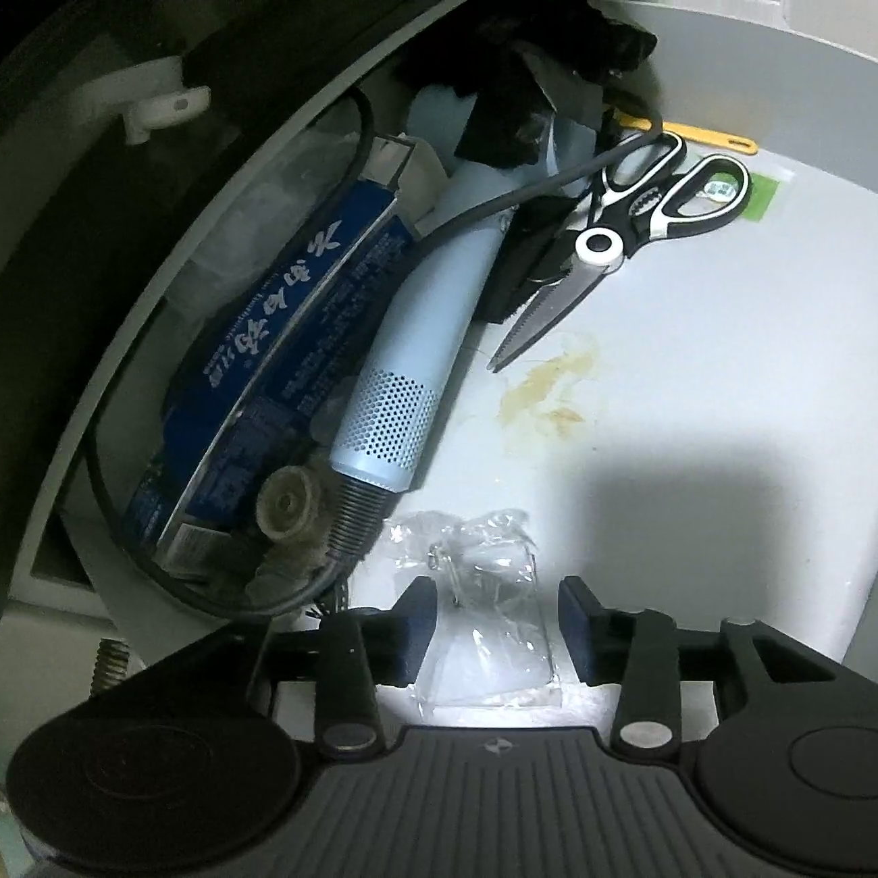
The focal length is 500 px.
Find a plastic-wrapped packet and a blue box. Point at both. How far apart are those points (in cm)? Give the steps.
Plastic-wrapped packet: at (490, 656), depth ≈ 19.3 cm
Blue box: at (238, 416), depth ≈ 20.0 cm
Offset across the image ≈ 14.9 cm
Depth offset = 20.0 - 19.3 = 0.7 cm
Distance = √(offset across the image² + depth offset²) = √(14.9² + 0.7²) = 14.9 cm
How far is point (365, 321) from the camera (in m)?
0.23
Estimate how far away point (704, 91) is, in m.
0.22
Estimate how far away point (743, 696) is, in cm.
6.8
